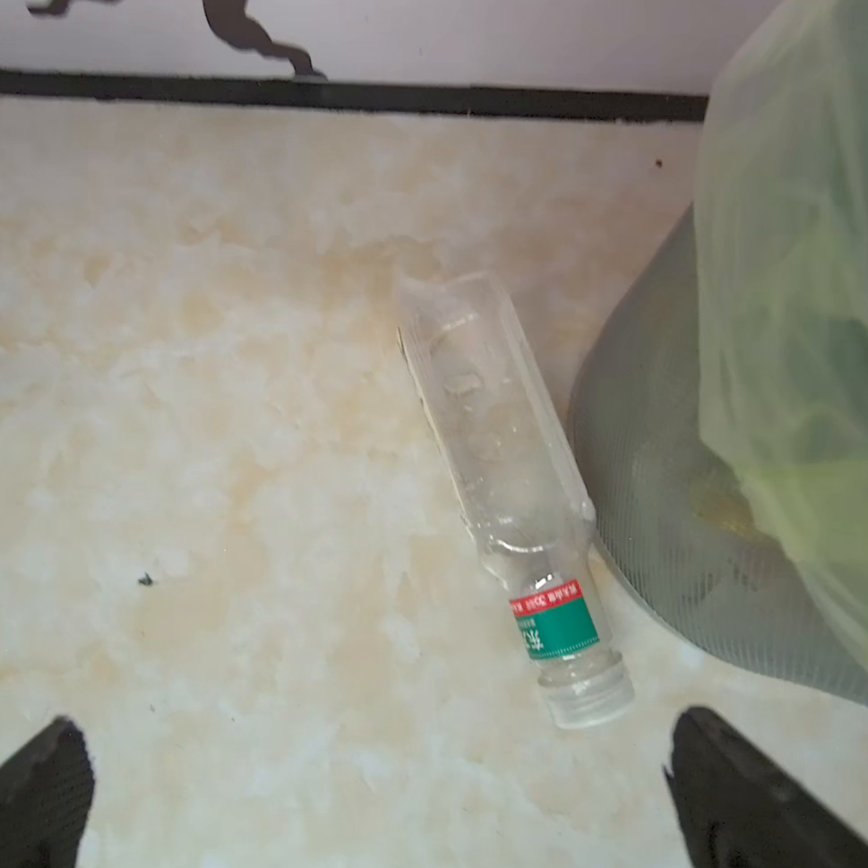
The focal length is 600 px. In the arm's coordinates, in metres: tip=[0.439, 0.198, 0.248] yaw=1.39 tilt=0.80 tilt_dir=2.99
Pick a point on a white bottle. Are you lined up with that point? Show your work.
White bottle: pixel (531, 493)
Where the gripper would land if lowered straight down: (384, 659)
Error right in the image ≈ 0.069 m
Error up in the image ≈ 0.071 m
Image right, in the arm's axes = (cos(yaw), sin(yaw)) = (cos(1.39), sin(1.39)) = (0.180, 0.984)
Image up, in the arm's axes = (-sin(yaw), cos(yaw)) = (-0.984, 0.180)
Move = error right * image right + error up * image up = 0.069 * (0.180, 0.984) + 0.071 * (-0.984, 0.180) = (-0.057, 0.081) m
New position = tip + move = (0.439, 0.198) + (-0.057, 0.081) = (0.382, 0.279) m
Length of the move = sqrt((-0.057)^2 + 0.081^2) = 0.099 m
Lined up (within 0.02 m)? 0.099 >= 0.02, so no
